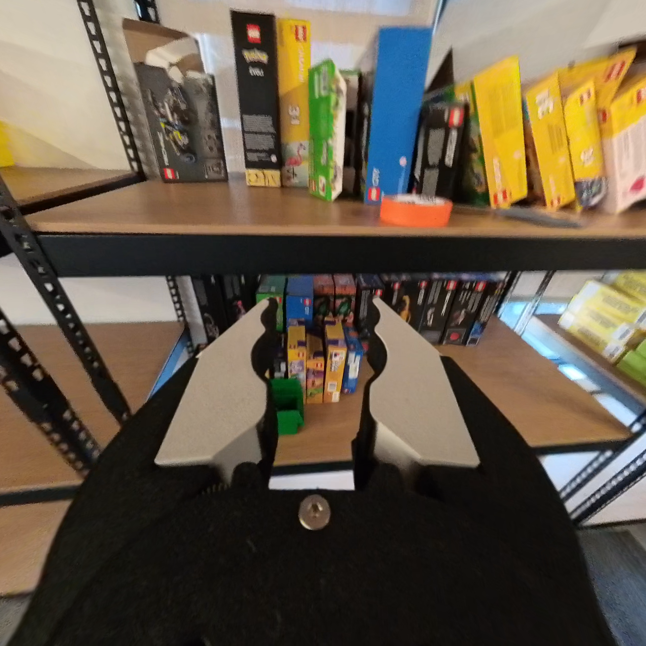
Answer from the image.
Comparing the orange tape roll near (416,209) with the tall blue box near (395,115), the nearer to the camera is the orange tape roll.
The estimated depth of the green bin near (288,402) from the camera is 72.9 cm.
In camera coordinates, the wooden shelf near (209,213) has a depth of 37.4 cm.
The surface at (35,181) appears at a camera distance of 54.9 cm.
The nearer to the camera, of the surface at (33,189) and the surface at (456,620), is the surface at (456,620).
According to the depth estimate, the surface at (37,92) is 67.4 cm from the camera.
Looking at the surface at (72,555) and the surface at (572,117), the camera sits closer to the surface at (72,555).
